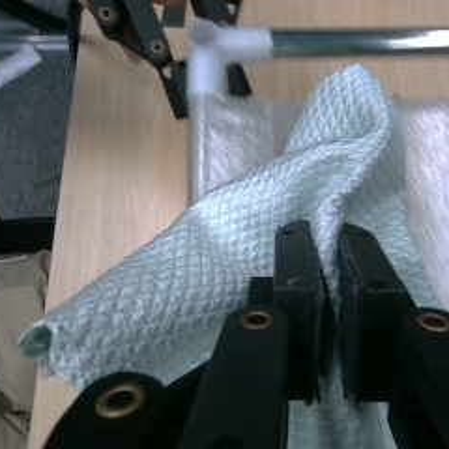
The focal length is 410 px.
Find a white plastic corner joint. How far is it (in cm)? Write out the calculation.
Pixel: (223, 45)
Edge pixels: (188, 59), (271, 56)
Size in pixels = √((271 − 188)² + (59 − 56)²) = 83 px
Real size ≈ 3.8 cm
Distance = focal length × real size / size in pixels = 410 × 3.8 / 83 = 18.8 cm
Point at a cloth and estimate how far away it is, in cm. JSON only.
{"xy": [139, 322], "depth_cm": 8.7}
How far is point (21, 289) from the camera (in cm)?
38.2
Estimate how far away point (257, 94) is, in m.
0.361
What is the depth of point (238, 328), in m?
0.067
